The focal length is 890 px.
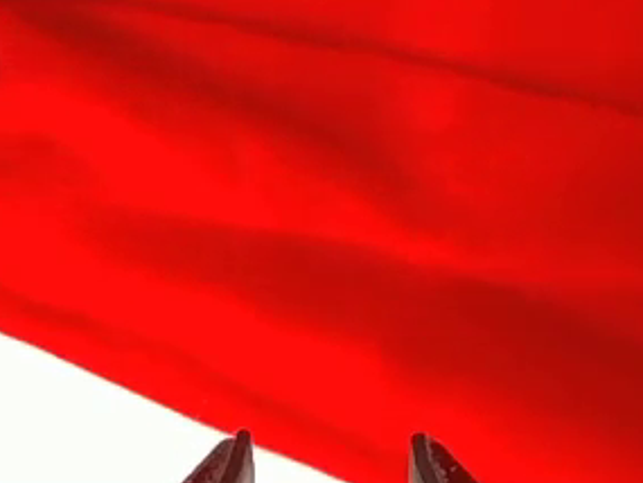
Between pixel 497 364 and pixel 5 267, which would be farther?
pixel 5 267

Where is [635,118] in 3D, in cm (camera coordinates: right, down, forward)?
(5.6, -2.2, 15.8)

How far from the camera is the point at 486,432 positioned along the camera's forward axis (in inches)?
7.11

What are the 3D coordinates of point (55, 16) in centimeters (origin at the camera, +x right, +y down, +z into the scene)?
(-5.8, -4.8, 19.9)

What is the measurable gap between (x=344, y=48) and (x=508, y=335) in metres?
0.065

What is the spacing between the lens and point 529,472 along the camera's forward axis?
7.06 inches

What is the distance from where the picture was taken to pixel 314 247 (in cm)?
18.7

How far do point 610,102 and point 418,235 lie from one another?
1.71 inches

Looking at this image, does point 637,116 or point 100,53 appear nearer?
point 637,116

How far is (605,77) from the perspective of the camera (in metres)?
0.161

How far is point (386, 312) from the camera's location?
0.184 meters

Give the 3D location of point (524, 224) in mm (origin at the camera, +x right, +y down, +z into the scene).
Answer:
(39, -3, 168)

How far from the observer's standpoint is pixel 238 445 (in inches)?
5.59

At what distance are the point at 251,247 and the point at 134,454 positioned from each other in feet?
0.255

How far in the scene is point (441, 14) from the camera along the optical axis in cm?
17.1

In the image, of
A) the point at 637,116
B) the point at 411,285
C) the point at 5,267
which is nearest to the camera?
the point at 637,116

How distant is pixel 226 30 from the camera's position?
0.615 feet

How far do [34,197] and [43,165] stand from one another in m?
0.011

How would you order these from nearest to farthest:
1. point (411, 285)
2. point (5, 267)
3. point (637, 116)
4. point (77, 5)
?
point (637, 116) < point (411, 285) < point (77, 5) < point (5, 267)

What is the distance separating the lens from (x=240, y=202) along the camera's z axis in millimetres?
191

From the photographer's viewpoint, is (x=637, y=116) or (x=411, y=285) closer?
(x=637, y=116)

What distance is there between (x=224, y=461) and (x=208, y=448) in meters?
0.097
